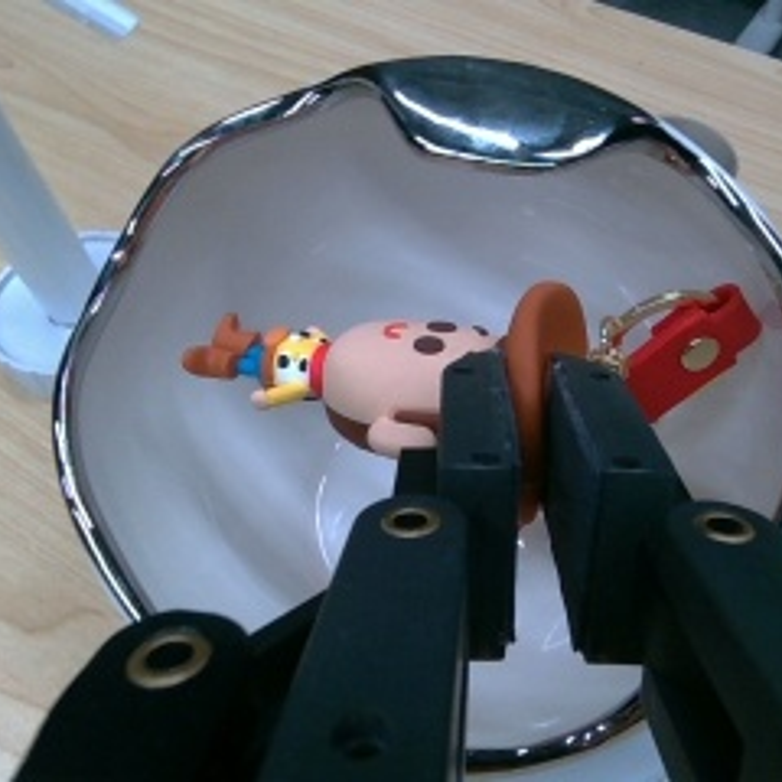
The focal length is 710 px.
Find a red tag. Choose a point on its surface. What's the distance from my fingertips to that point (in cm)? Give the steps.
Where the fingertips would meet: at (524, 432), depth ~ 11.2 cm
Red tag: at (702, 333), depth ~ 12.8 cm
Forward = object depth - fingertip depth = 12.8 - 11.2 = 1.6 cm
Right of the fingertips ~ 3.3 cm
Down from the fingertips ~ -1.7 cm
Distance = sqrt(forward**2 + right**2 + down**2) = sqrt(1.6**2 + 3.3**2 + (-1.7)**2) = 4.0 cm
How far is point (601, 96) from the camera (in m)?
0.116
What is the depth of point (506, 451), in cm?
8.1
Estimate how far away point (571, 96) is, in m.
0.116
